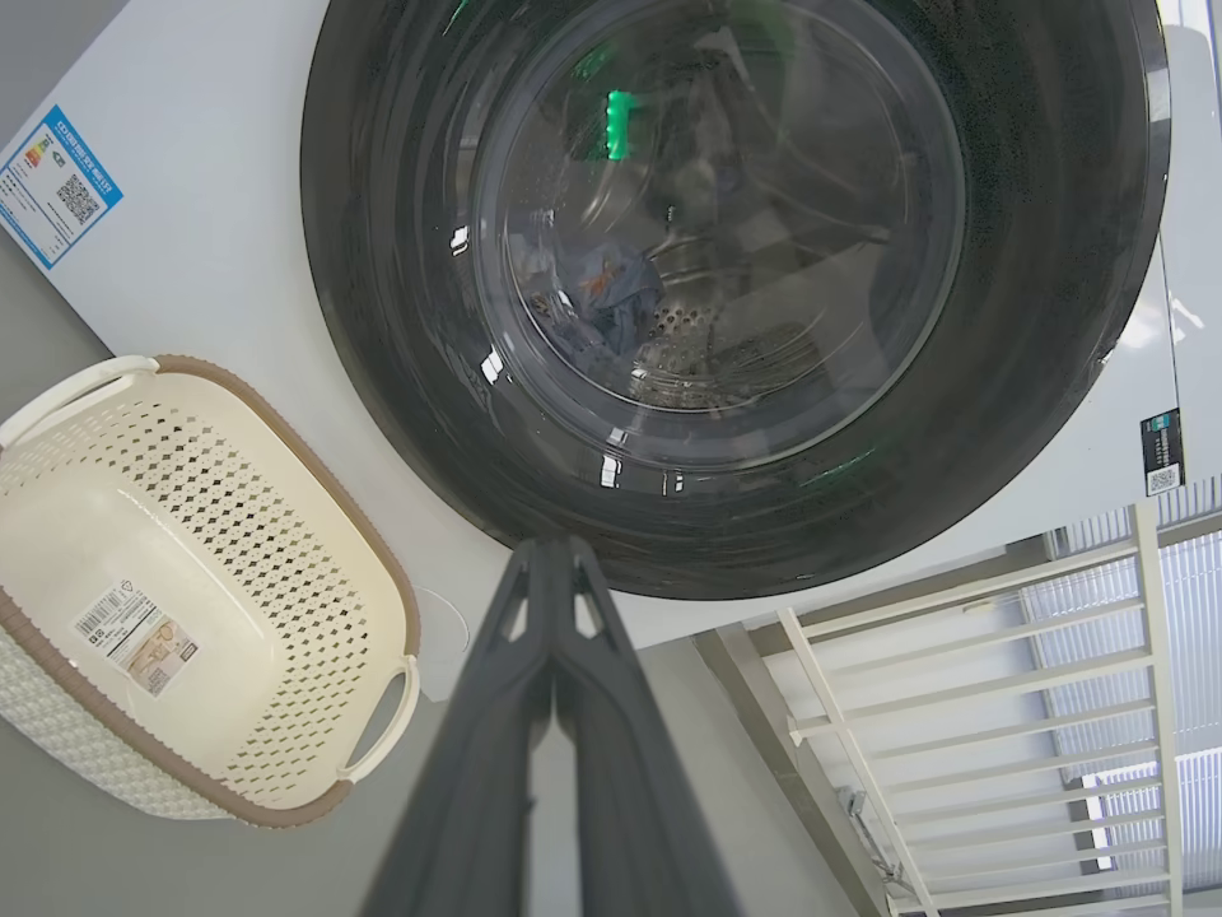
**Question:** Would the centre of the photo get closer to the perforated basket seen at (159, 594) if the perforated basket seen at (159, 594) were nudged slightly leftward?
(A) no
(B) yes
**Answer:** A

**Question:** Sliding the perforated basket seen at (159, 594) straight sideways out of the frame, which way is the longer trip, left or right?
(A) right
(B) left
**Answer:** A

